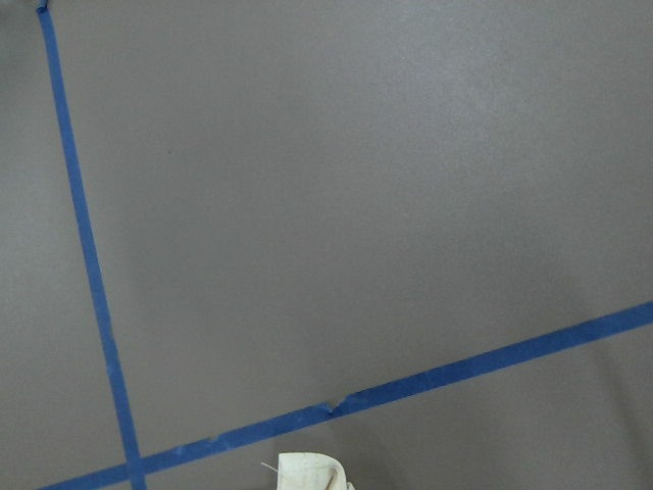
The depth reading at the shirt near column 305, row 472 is 10.0 inches.
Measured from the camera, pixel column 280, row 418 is 10.5 inches away.
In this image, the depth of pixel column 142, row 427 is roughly 11.3 inches.
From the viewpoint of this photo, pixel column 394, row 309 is 10.3 inches away.
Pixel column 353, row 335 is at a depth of 10.5 inches.
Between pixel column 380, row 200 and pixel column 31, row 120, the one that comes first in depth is pixel column 380, row 200.
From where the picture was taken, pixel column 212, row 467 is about 10.7 inches away.
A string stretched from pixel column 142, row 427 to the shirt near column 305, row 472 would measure 4.2 inches.
